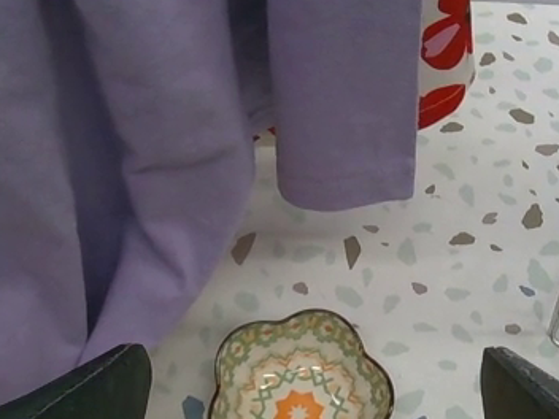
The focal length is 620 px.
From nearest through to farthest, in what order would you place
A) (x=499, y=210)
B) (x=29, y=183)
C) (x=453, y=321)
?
1. (x=29, y=183)
2. (x=453, y=321)
3. (x=499, y=210)

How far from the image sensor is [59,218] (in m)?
0.263

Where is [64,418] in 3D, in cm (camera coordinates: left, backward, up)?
(3.5, -10.4, -3.5)

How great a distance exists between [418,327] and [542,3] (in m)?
0.383

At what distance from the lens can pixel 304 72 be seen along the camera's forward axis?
0.796ft

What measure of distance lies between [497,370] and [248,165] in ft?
0.561

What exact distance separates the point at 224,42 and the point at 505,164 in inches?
11.65

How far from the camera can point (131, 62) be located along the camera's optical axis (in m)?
0.222

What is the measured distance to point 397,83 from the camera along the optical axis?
0.244m

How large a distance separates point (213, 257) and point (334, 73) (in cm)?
10.9

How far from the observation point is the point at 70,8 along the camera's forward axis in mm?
220

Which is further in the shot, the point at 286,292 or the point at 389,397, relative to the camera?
the point at 286,292

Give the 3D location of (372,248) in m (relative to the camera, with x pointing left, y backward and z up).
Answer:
(-0.065, -0.423, -0.027)

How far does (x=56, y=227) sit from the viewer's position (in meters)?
0.265

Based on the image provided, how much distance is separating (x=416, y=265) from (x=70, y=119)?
0.817 feet

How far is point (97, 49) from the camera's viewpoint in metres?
0.223

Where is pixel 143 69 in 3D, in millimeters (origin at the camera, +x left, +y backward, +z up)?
(46, -225, 48)

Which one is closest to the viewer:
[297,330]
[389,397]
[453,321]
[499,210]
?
[389,397]

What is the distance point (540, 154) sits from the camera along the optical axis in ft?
1.540

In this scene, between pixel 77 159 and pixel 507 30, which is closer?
pixel 77 159

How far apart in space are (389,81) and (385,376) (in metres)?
0.163

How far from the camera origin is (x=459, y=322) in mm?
386

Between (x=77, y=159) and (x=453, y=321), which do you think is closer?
(x=77, y=159)
